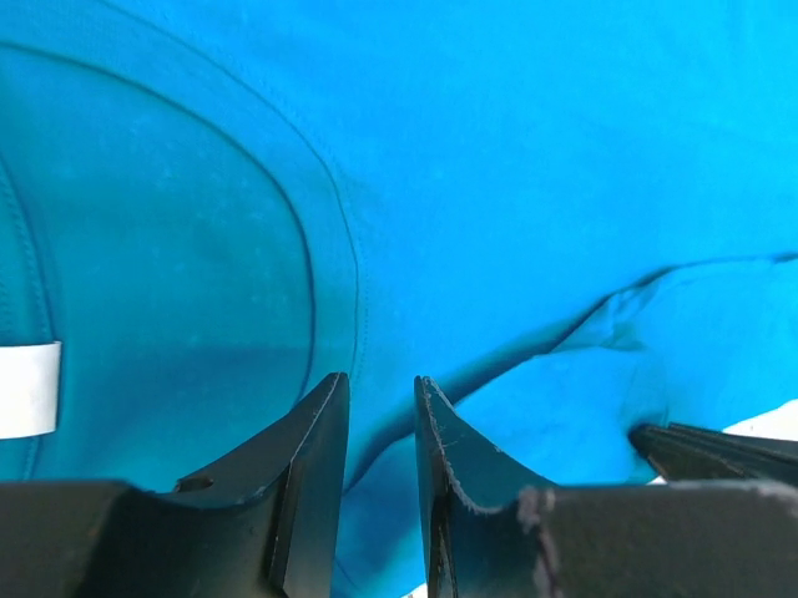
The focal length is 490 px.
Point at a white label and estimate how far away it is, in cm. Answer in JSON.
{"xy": [29, 368], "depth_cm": 12.6}
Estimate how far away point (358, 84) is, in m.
0.156
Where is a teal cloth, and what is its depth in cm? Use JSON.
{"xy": [262, 198], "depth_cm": 15.0}
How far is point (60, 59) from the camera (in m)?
0.116
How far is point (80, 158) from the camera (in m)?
0.123
